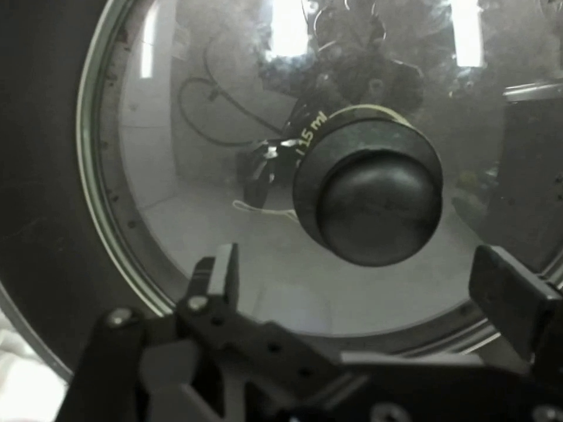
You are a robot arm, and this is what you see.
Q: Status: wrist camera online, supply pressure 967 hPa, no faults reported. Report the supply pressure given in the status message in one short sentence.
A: The supply pressure is 967 hPa.
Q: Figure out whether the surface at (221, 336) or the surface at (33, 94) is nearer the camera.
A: the surface at (221, 336)
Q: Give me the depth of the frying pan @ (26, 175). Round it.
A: ~18 cm
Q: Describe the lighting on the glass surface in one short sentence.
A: Bright overhead lights are reflected as white glare on the glass.
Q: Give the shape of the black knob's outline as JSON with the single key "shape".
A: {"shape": "round"}
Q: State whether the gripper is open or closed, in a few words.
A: The gripper is open.
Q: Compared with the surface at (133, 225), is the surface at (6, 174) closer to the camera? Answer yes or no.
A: yes
